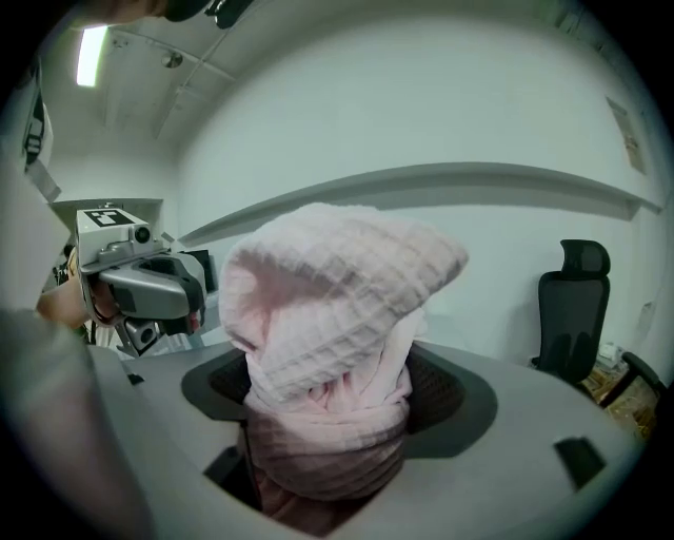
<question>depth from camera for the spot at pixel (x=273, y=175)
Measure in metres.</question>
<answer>0.875 m from the camera.</answer>
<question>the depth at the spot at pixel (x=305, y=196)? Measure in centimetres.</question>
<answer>Looks like 95.7 cm.</answer>
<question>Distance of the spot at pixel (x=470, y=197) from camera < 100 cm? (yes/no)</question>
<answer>yes</answer>
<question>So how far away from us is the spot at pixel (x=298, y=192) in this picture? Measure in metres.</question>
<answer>Maybe 0.861 m.</answer>
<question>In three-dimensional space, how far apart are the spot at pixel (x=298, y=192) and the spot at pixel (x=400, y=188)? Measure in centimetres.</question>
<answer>About 55.9 cm.</answer>
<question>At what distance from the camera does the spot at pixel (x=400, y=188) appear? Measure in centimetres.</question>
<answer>I'd say 72.6 cm.</answer>
